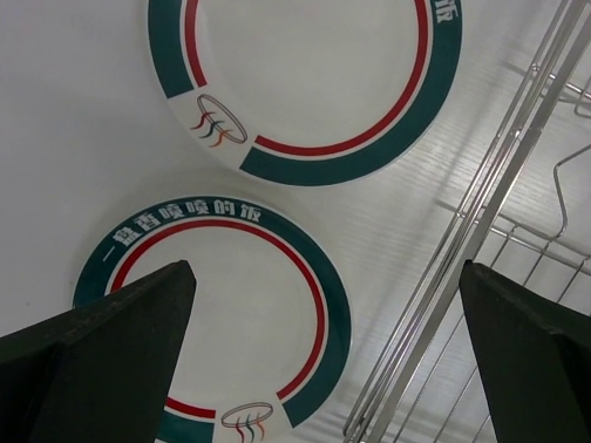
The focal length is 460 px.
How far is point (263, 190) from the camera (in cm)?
32.8
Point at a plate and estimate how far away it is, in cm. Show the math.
Location: (306, 48)
Endpoints: (153, 58), (457, 58)
Span in the image = 457 - 153 = 304 px
True span ~ 19.6 cm
Depth = focal length * true span / span in the image = 460 * 19.6 / 304 = 29.7 cm
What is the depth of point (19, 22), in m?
0.294
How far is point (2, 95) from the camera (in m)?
0.303
